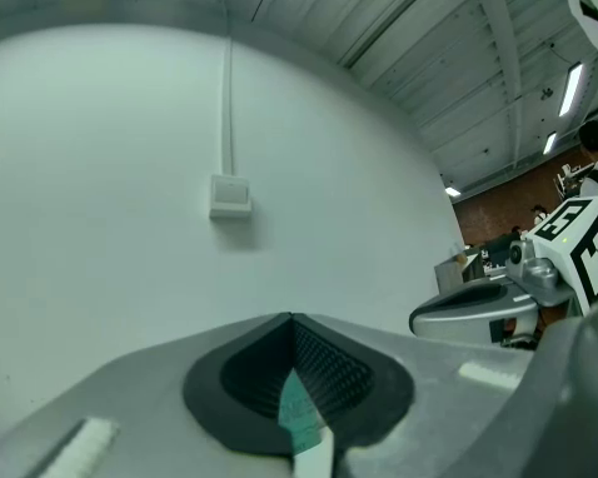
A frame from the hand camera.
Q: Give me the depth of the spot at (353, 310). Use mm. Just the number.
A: 523
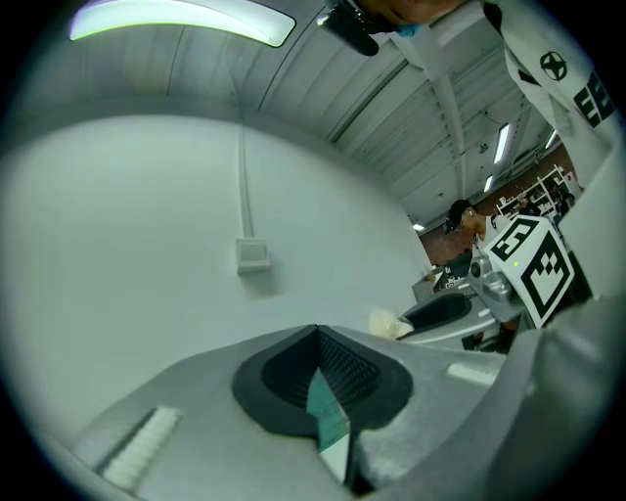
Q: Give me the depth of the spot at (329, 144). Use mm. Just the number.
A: 1289
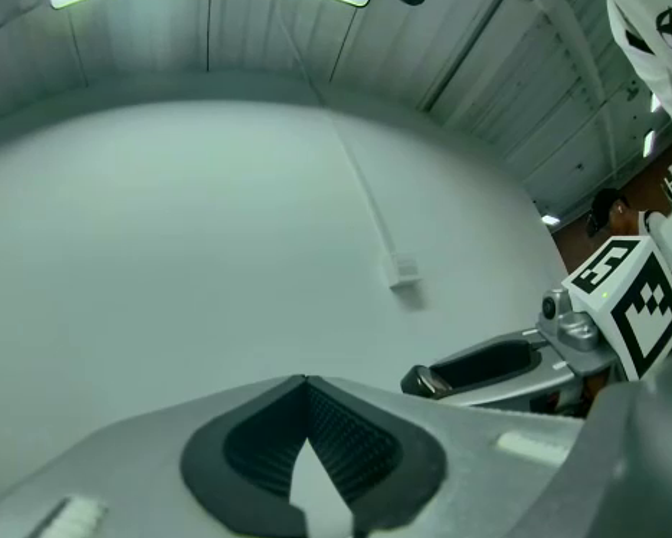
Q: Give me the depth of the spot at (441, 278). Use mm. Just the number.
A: 687
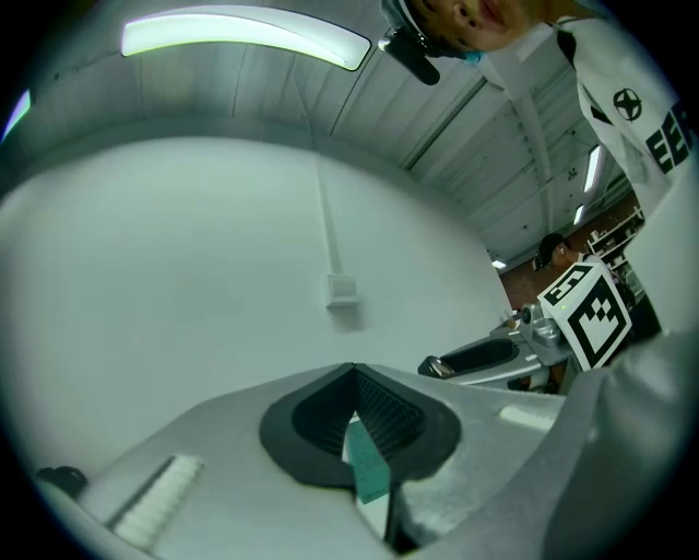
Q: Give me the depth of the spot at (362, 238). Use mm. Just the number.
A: 632
